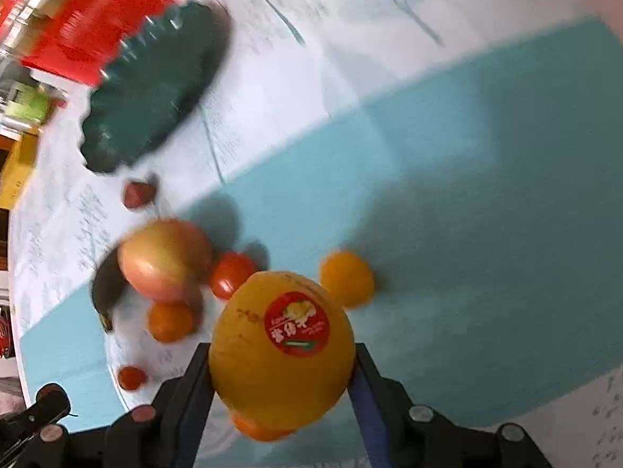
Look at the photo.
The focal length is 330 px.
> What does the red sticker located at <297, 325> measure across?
I'd estimate 2.0 cm.
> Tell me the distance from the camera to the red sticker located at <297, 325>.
About 9.2 cm.
